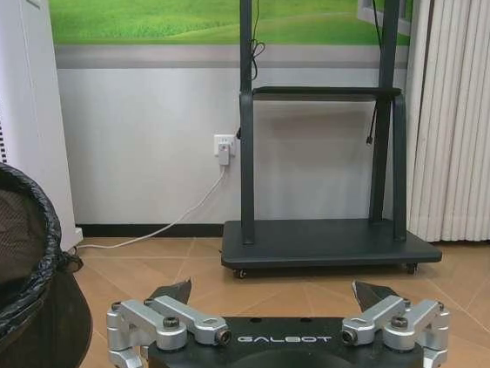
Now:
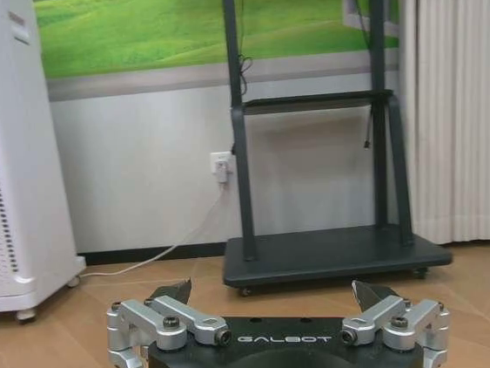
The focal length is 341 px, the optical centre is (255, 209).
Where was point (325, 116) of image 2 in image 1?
[331, 108]
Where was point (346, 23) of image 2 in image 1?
[360, 17]
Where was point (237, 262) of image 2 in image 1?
[235, 245]
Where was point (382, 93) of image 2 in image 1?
[391, 91]
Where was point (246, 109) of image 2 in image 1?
[255, 95]
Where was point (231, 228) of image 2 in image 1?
[229, 211]
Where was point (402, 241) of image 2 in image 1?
[394, 237]
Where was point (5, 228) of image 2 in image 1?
hidden
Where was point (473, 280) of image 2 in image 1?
[458, 278]
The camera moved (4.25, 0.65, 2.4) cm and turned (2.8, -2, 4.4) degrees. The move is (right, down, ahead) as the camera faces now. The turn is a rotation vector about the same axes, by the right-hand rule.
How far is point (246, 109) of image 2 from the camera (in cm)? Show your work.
Match in image 1: (255, 95)
Lens distortion: small
Without the rotation = (255, 95) rotated by (-2.8, 2, -4.4) degrees = (259, 113)
Disparity in x = 259 − 246 = 13 px
Pixels from centre = 259 − 255 = 4 px
Depth = (focal length × move right − pixels from centre × move ahead) / disparity = (341 × 4.25 − 4 × 2.4) / 13 = (1449.25 − 9.6) / 13 = 1439.65 / 13 = 110.7 cm
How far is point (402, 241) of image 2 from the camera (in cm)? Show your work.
Match in image 1: (394, 237)
Lens distortion: small
Without the rotation = (394, 237) rotated by (-2.8, 2, -4.4) degrees = (411, 243)
Disparity in x = 411 − 402 = 9 px, too small to triangulate
Estimated depth ≈ 110.9 cm
